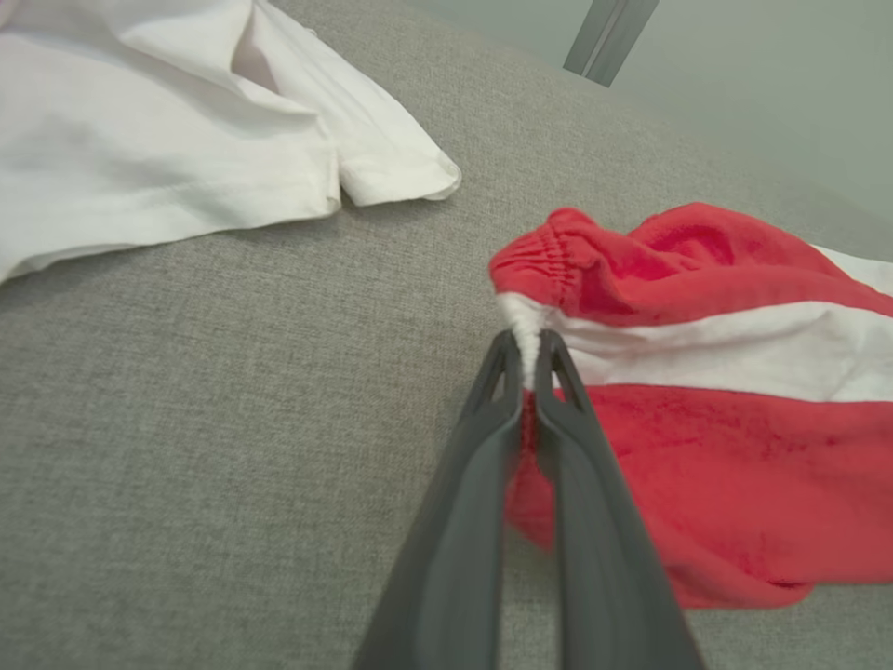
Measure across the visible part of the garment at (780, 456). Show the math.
Physical span ≈ 16.6 cm
Endpoints: (740, 214), (804, 596)
Span in the image = √((804 − 740)² + (596 − 214)²) = 387 px
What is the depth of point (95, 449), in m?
0.112
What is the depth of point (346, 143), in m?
0.167
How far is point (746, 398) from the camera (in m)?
0.155
